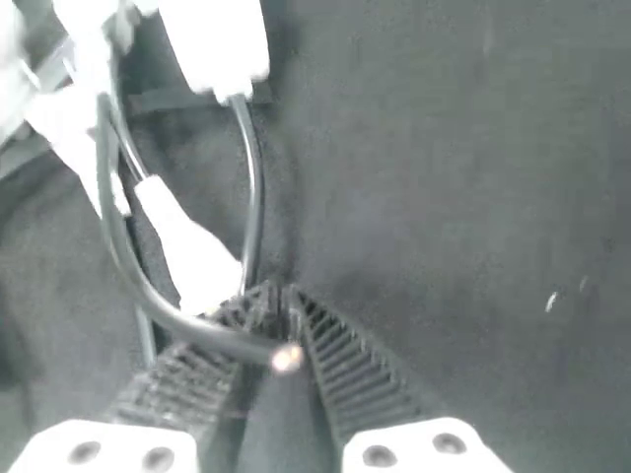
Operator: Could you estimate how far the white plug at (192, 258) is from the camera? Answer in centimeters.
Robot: It's roughly 12.2 centimeters from the lens.
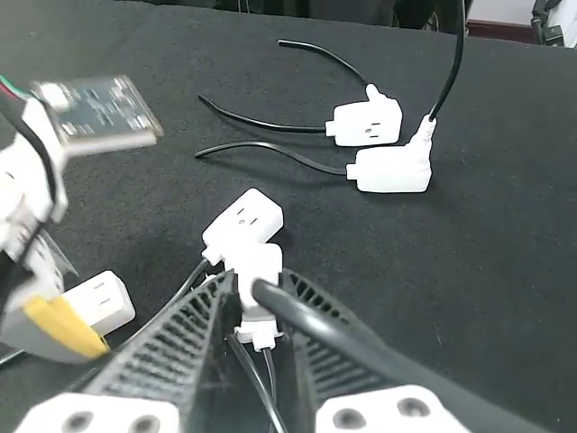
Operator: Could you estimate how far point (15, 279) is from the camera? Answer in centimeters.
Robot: It's roughly 16.6 centimeters from the lens.
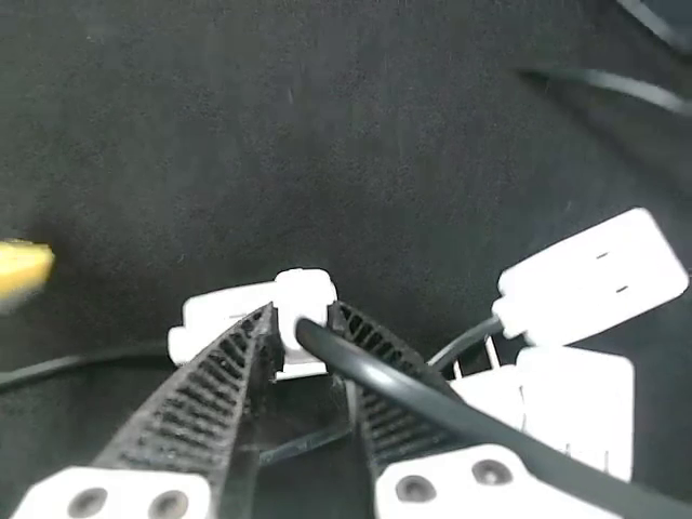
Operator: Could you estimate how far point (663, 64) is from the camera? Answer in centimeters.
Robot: It's roughly 18.9 centimeters from the lens.
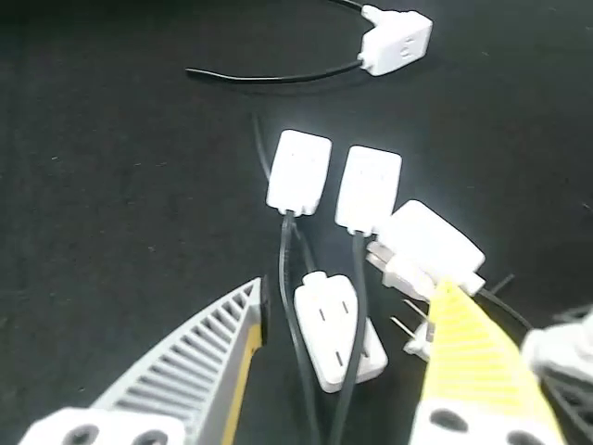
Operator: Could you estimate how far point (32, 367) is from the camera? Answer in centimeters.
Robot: It's roughly 20.3 centimeters from the lens.
